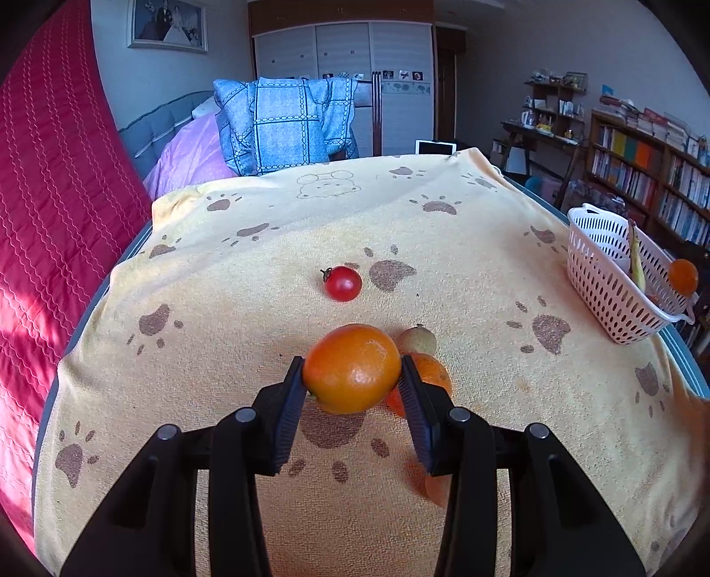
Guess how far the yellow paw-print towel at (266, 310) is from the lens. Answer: 223 mm
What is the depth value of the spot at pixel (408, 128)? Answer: 3171 mm
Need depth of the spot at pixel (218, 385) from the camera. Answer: 171 mm
